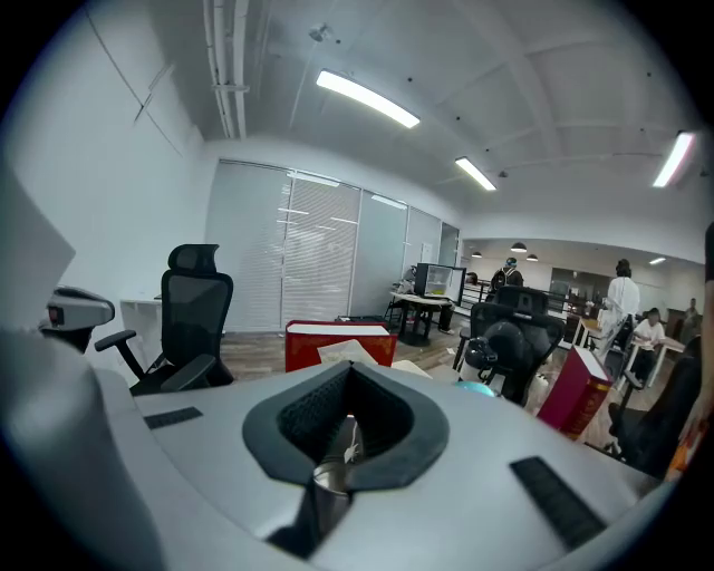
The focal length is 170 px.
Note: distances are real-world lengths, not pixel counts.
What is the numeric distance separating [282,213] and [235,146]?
4.039ft

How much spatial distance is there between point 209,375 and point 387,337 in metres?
0.905

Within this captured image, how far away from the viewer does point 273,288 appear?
2273 mm

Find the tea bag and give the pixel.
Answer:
(345,352)

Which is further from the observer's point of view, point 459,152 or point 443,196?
point 443,196

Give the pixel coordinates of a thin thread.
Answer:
[354, 436]

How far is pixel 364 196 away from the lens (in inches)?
106.03

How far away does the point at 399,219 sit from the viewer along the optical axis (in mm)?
3105

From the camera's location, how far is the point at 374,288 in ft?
10.013

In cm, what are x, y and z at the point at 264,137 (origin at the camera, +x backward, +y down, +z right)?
(-182.7, -207.1, -130.4)

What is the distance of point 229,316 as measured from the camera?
201.4cm

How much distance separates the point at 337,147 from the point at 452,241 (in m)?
3.588

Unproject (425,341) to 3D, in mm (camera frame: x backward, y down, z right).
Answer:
(-2549, 1006, 1155)

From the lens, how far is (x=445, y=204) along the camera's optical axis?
3.689m

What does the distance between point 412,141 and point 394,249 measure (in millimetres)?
2102

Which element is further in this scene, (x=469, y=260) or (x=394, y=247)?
(x=469, y=260)

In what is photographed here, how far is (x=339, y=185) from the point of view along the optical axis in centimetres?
247.7

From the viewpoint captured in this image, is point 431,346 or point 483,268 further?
point 483,268

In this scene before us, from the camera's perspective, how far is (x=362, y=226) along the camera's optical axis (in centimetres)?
276.3
